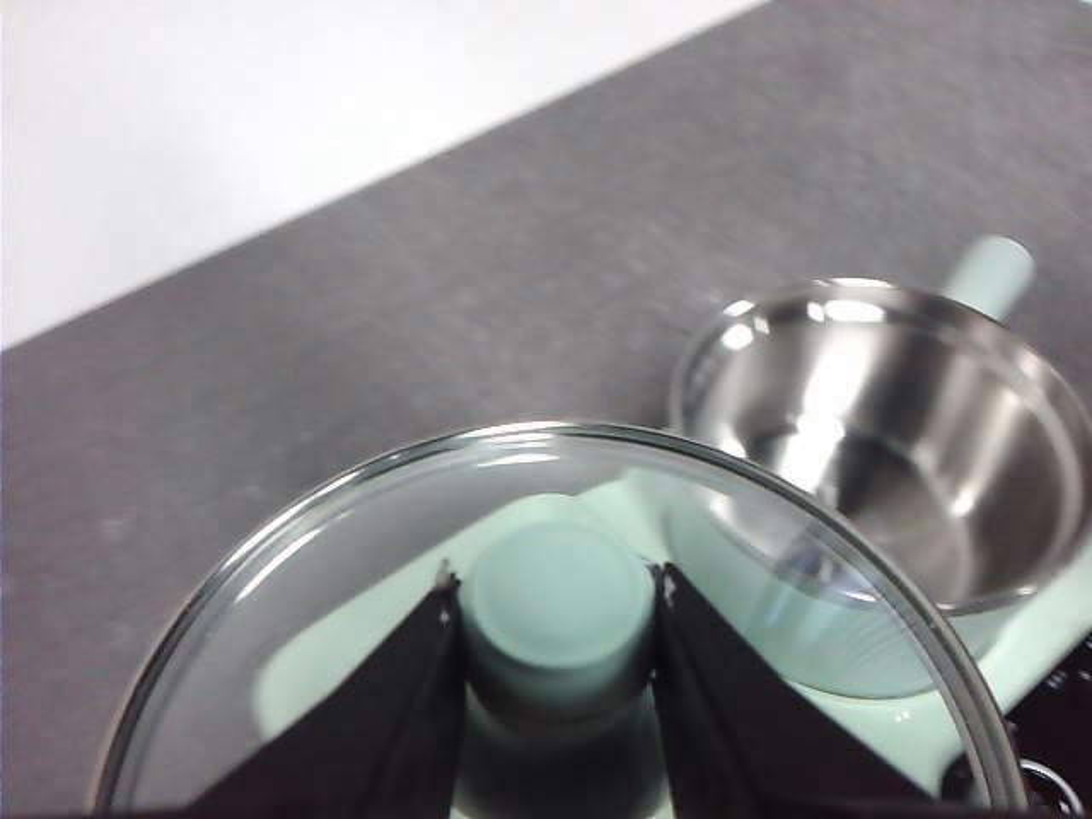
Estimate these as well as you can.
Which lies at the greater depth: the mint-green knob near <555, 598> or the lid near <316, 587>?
lid

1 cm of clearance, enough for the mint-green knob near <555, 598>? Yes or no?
no

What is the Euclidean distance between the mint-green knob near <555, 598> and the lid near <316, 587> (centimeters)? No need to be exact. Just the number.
8

